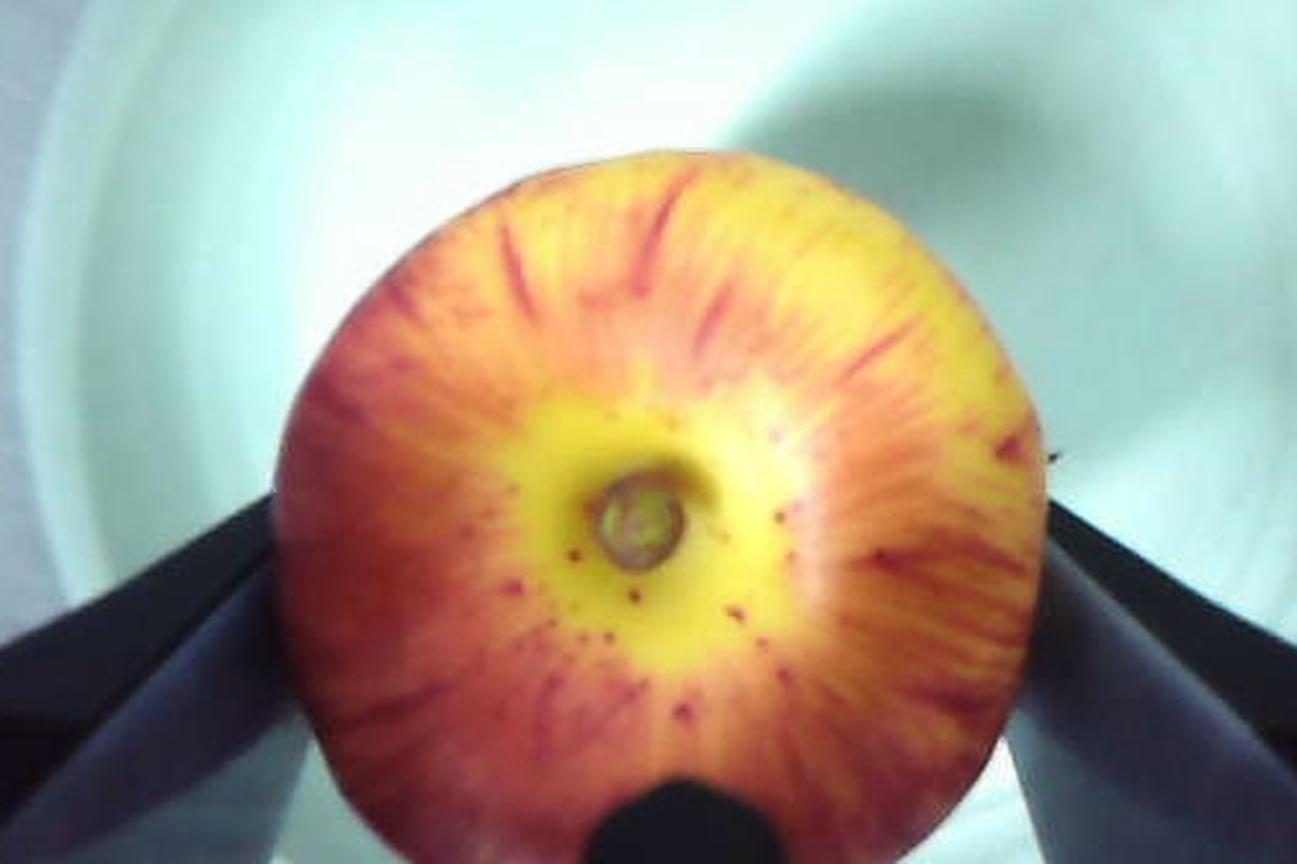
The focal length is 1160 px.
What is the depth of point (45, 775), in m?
0.069
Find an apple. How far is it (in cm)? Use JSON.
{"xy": [663, 465], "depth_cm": 8.7}
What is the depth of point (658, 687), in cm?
8.4
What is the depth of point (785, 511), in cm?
8.6
